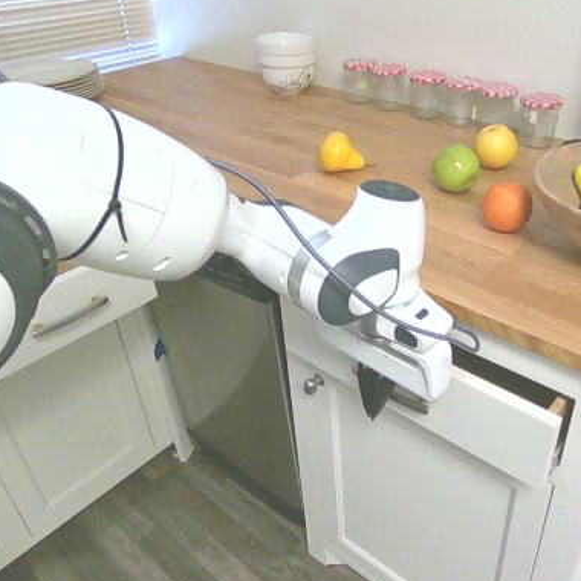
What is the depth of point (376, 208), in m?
0.61
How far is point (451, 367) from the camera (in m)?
0.71
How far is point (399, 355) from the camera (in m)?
0.72
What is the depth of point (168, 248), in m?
0.40
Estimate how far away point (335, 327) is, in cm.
78.9
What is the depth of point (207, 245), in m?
0.43
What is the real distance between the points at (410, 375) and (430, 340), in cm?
7.6
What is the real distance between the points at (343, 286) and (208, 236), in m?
0.18
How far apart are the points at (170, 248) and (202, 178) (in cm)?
5.4
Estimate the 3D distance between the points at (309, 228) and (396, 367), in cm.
22.5
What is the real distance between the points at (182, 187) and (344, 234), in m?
0.23
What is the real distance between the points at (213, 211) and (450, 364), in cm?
38.7
